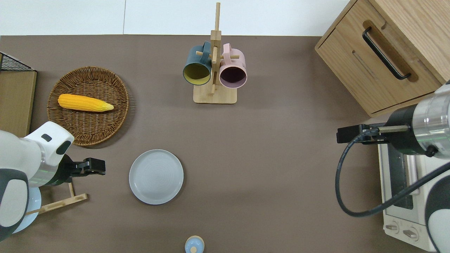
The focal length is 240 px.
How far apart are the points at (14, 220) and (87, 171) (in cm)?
22.0
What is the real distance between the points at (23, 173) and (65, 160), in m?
0.124
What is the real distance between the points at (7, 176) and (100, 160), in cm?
23.2
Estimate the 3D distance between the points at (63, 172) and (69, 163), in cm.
2.4
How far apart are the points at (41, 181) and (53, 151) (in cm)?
6.0
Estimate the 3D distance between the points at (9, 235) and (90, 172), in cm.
22.5
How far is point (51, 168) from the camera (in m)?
0.466
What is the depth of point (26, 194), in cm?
38.9
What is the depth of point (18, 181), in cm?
37.9
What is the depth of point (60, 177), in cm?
50.8
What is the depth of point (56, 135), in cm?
47.7
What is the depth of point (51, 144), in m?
0.465
